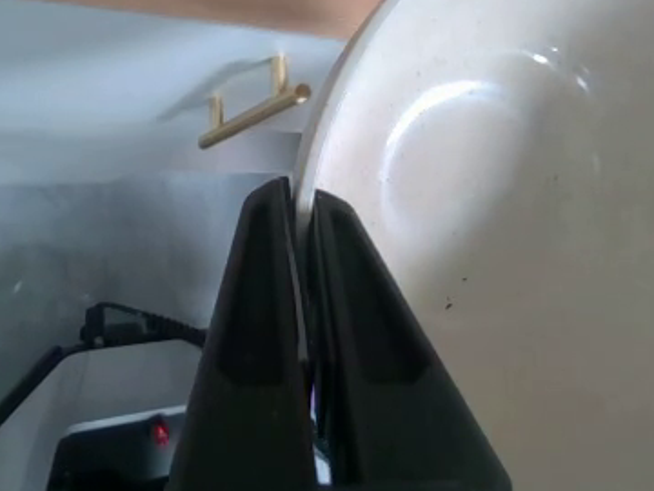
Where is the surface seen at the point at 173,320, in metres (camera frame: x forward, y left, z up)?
(0.961, 0.254, -0.124)

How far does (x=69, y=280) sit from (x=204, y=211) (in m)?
0.242

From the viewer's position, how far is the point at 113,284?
908 mm

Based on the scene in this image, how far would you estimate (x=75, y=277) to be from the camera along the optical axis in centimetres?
87.5

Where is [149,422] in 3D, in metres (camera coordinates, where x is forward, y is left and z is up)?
(0.773, 0.237, -0.236)

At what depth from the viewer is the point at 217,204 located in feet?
3.240

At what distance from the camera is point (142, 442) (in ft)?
2.537

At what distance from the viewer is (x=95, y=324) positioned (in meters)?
0.890

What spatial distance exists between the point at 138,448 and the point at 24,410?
0.175m

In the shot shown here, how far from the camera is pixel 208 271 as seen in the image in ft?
3.274

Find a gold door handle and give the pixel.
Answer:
(253, 100)

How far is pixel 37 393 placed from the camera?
79.6 cm

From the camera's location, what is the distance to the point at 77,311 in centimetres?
88.1
